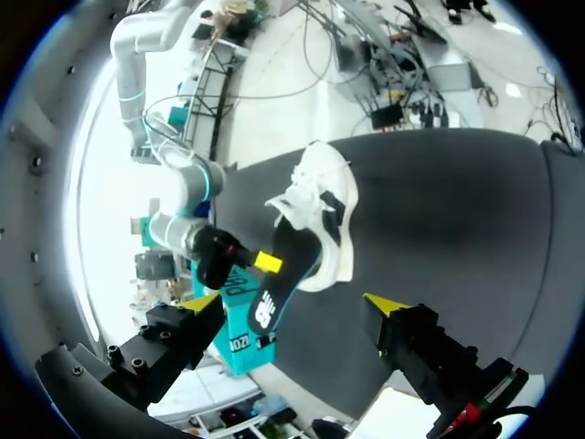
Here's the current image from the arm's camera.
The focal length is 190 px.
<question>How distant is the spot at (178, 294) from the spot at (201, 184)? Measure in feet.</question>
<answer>8.8 ft</answer>
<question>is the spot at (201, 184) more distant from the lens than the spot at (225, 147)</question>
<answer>nope</answer>
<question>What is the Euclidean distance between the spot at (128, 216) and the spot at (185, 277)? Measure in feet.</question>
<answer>4.4 ft</answer>
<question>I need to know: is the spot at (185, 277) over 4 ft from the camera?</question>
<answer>yep</answer>
